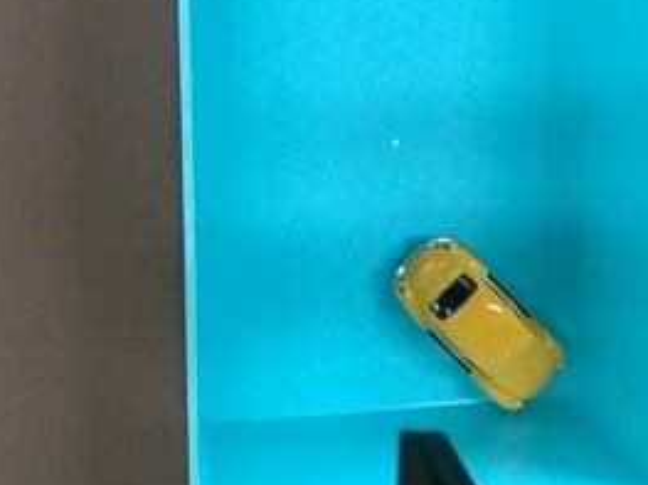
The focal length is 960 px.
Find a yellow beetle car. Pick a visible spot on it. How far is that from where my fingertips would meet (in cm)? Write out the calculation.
Where the fingertips would meet: at (125, 451), depth ~ 16.4 cm
Yellow beetle car: at (447, 286), depth ~ 49.1 cm
Forward = object depth - fingertip depth = 49.1 - 16.4 = 32.7 cm
Right of the fingertips ~ 14.4 cm
Down from the fingertips ~ 3.4 cm
Straight-line distance = sqrt(forward**2 + right**2 + down**2) = sqrt(32.7**2 + 14.4**2 + 3.4**2) = 35.9 cm
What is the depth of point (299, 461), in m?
0.47
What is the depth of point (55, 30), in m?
0.47
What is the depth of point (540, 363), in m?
0.50
